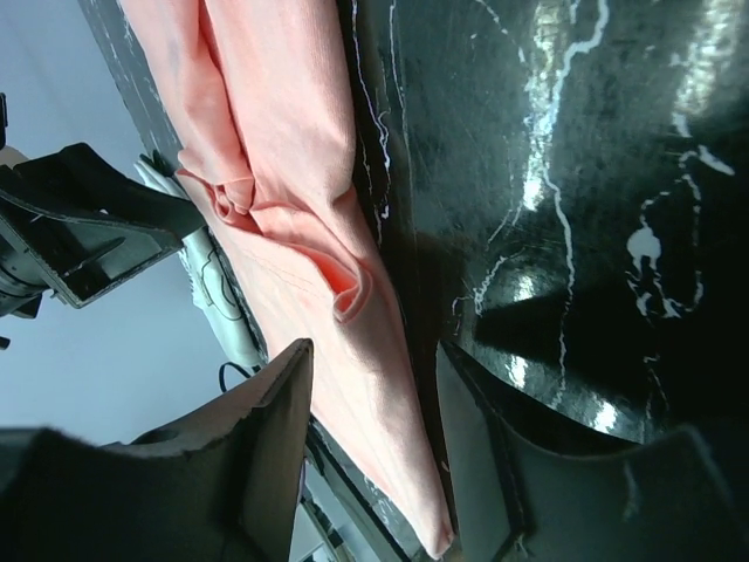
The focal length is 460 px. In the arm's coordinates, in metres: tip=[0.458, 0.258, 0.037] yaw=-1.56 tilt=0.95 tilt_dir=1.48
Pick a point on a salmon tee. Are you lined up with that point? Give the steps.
Salmon tee: at (293, 141)
Going straight down, the gripper lands at: (433, 311)
Error right in the image ≈ -0.067 m
Error up in the image ≈ 0.040 m
Image right, in the arm's axes = (cos(yaw), sin(yaw)) = (cos(-1.56), sin(-1.56)) = (0.011, -1.000)
Image up, in the arm's axes = (-sin(yaw), cos(yaw)) = (1.000, 0.011)
Move = error right × image right + error up × image up = -0.067 × (0.011, -1.000) + 0.040 × (1.000, 0.011) = (0.039, 0.067) m
Target = tip + move = (0.458, 0.258) + (0.039, 0.067) = (0.497, 0.325) m
Distance to move = √(0.039² + 0.067²) = 0.078 m
Lined up (within 0.02 m)? 0.078 ≥ 0.02, so no
